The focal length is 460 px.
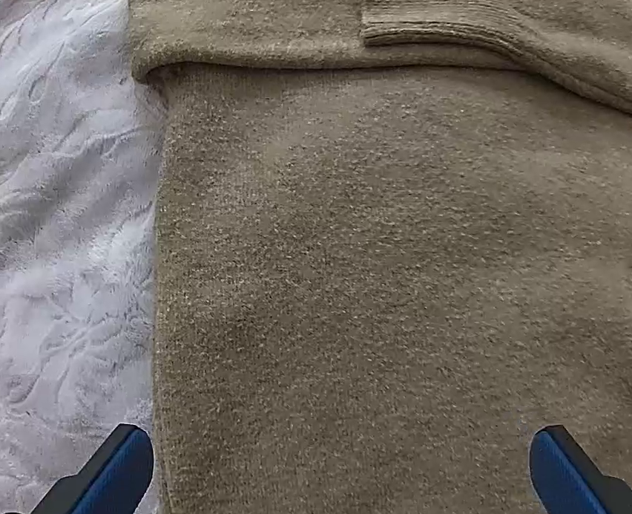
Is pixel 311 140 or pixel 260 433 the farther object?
pixel 311 140

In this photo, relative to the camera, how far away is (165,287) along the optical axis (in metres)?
0.195

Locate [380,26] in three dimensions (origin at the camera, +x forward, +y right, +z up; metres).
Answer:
(0.219, 0.032, 0.122)

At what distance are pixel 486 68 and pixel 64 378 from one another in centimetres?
26.7

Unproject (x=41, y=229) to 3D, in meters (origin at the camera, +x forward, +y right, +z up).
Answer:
(0.208, -0.143, 0.017)

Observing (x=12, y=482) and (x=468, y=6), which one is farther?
(x=468, y=6)

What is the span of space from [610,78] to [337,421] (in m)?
0.241

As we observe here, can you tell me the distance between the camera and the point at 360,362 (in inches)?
7.28

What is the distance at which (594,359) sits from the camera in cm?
17.8

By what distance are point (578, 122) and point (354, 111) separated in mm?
121

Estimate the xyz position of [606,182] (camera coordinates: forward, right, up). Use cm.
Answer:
(20.0, 14.8, 4.1)

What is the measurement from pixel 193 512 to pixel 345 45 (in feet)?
0.764

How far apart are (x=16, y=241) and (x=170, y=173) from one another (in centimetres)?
9.7

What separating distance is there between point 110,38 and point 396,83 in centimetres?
16.2

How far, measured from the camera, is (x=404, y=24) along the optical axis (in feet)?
0.721

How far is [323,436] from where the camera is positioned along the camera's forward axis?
0.584ft

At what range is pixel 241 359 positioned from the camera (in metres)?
0.187

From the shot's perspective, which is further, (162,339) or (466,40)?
(466,40)

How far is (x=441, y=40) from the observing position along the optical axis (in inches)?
8.60

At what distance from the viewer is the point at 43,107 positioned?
218 mm

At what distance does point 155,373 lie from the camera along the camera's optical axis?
0.613 ft
